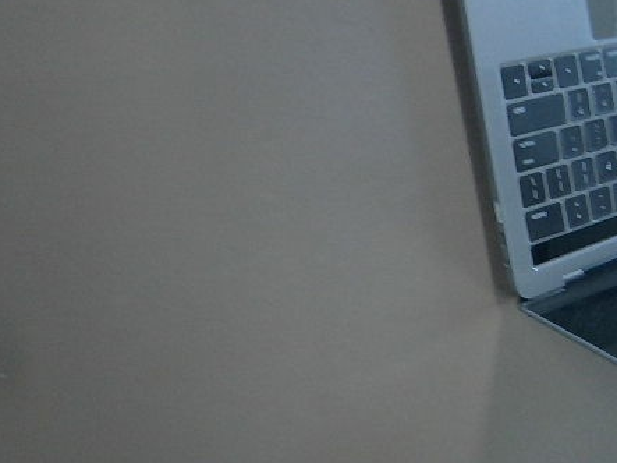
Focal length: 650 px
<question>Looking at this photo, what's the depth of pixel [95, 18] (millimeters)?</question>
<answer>249</answer>
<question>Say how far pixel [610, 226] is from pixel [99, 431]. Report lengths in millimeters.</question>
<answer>281</answer>
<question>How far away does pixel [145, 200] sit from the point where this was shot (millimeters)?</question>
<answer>255</answer>
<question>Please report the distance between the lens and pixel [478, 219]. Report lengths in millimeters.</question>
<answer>326</answer>
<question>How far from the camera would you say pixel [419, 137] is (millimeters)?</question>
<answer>311</answer>
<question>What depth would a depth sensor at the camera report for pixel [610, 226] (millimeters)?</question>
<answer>355</answer>
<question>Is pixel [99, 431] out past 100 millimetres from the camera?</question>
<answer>yes</answer>
